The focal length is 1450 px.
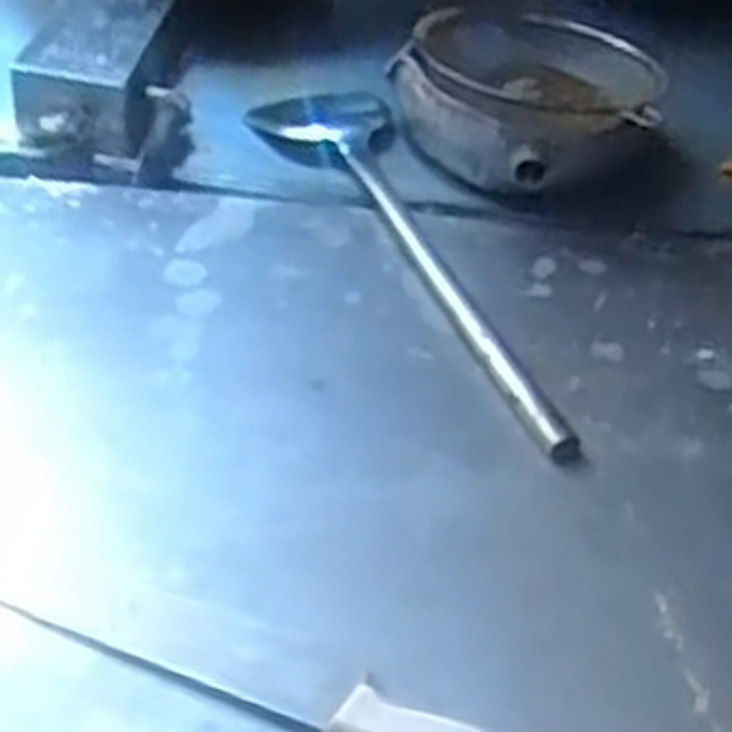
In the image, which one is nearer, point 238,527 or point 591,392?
point 238,527

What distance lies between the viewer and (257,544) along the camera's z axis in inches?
32.87

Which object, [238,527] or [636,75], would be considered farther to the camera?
[636,75]

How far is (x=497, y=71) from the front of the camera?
1.193 m

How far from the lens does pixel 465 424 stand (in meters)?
0.915

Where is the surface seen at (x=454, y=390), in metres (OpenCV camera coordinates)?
(0.059, 0.016, 0.950)

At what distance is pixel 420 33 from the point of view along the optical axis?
115.2 centimetres

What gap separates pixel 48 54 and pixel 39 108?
43mm

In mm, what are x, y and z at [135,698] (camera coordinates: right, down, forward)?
(-114, 166, 748)

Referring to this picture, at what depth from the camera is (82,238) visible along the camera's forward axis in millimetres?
1066

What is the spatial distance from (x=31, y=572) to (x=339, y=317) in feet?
0.963

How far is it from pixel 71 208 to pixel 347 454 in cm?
34.5

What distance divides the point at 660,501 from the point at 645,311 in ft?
0.637

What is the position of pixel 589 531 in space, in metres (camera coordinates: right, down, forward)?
(0.133, 0.098, 0.855)

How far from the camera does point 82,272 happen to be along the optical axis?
103.7 cm

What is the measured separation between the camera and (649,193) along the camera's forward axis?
44.01 inches

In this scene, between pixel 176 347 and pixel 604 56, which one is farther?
pixel 604 56

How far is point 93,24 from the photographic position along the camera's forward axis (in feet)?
3.805

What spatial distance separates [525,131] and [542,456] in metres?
0.283

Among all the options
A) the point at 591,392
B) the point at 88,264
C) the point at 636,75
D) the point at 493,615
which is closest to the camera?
the point at 493,615

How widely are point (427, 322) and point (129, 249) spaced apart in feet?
0.746

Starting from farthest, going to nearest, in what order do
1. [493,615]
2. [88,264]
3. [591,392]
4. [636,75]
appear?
1. [636,75]
2. [88,264]
3. [591,392]
4. [493,615]

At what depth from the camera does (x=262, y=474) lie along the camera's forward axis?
88.3cm
